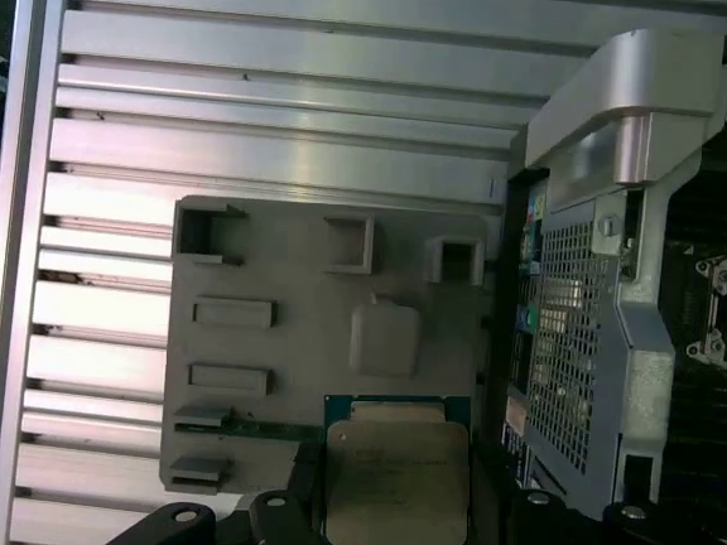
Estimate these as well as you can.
Seen from the camera, the surface at (x=56, y=11) lies at a depth of 14.2 in.
Measured from the camera, the surface at (x=90, y=143) is 14.2 in away.
The depth at the surface at (x=316, y=366) is 13.7 in.
Along the camera's viewing axis, the surface at (x=535, y=201) is 12.5 in out.
